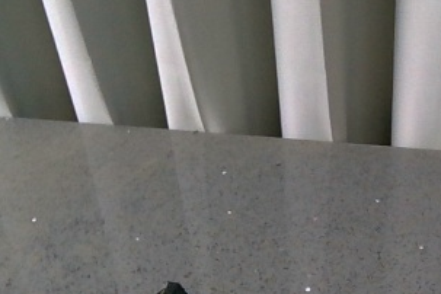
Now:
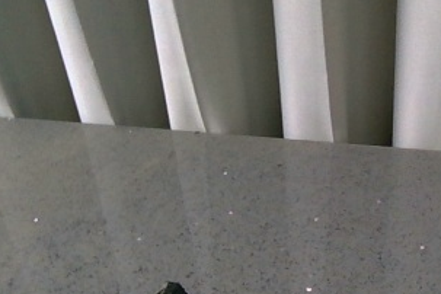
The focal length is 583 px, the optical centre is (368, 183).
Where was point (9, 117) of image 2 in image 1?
[7, 116]
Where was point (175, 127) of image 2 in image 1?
[173, 126]
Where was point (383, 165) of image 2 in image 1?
[382, 164]
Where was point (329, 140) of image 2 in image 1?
[328, 139]
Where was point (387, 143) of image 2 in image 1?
[386, 142]
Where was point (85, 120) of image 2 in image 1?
[82, 119]
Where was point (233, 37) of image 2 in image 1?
[232, 36]
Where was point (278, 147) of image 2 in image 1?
[277, 147]
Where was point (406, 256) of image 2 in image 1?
[405, 256]
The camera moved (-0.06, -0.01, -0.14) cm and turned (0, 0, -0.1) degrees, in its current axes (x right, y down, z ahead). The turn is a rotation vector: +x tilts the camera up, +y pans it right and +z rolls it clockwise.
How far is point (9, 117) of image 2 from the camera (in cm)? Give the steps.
Same point in image 1: (7, 116)
Lens distortion: small
With the camera's turn undone = (7, 116) rotated by (0, 0, 0.1) degrees = (7, 115)
Shift in x = 7 - 9 = -2 px, too small to triangulate
Depth by eye ~ 72.0 cm
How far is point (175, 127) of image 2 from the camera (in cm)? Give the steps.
Same point in image 1: (173, 126)
Lens distortion: small
With the camera's turn undone = (173, 126) rotated by (0, 0, 0.1) degrees = (173, 126)
Shift in x = 173 - 175 = -2 px, too small to triangulate
Depth by eye ~ 69.8 cm
